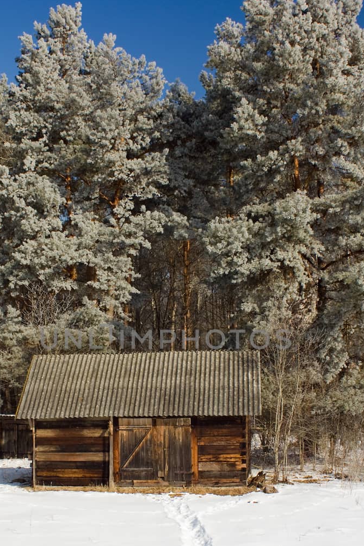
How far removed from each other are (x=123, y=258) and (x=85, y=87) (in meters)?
9.75

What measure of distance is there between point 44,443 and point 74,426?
1.21m

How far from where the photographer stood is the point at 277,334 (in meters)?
23.7

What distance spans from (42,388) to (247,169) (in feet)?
40.8

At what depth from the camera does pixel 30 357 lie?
27418 mm

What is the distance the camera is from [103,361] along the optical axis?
2113 centimetres

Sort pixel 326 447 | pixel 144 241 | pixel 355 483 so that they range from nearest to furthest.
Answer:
pixel 355 483 < pixel 326 447 < pixel 144 241

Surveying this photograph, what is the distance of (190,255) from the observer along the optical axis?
112 ft

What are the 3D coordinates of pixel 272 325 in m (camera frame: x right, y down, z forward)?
(3.38, 1.99, 23.95)

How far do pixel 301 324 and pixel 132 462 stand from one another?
862cm

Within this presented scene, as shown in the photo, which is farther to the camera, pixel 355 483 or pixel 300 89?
pixel 300 89

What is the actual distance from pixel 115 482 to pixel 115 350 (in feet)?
30.1

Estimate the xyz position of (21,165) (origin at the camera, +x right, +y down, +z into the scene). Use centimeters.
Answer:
(-777, -515, 3133)

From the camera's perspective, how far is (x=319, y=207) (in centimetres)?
2550

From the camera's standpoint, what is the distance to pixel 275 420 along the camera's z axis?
23.5m

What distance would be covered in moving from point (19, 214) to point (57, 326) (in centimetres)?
561

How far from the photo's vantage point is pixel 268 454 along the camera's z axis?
25.8m

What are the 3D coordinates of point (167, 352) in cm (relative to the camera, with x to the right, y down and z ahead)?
(-48, 262, 2093)

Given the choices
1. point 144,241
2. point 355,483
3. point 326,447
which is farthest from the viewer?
point 144,241

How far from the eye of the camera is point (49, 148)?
31803 millimetres

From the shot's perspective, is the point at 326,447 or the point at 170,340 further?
the point at 170,340

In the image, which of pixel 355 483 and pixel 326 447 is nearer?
pixel 355 483

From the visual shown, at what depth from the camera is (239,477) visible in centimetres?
1919
